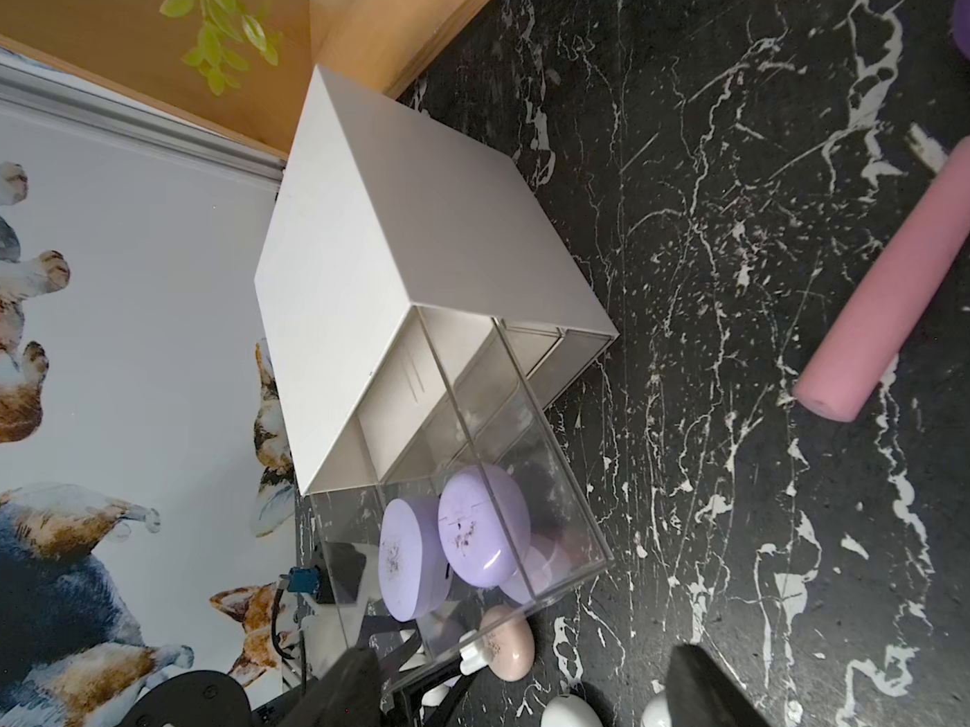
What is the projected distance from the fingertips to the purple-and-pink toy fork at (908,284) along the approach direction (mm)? approximately 114 millimeters
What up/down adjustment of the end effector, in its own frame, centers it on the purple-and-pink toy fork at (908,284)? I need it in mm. 47 millimeters up
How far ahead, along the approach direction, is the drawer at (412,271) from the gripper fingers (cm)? approximately 16.2 centimeters
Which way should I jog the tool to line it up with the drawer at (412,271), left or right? left
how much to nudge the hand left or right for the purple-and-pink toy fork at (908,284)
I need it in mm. 143 millimeters to the right
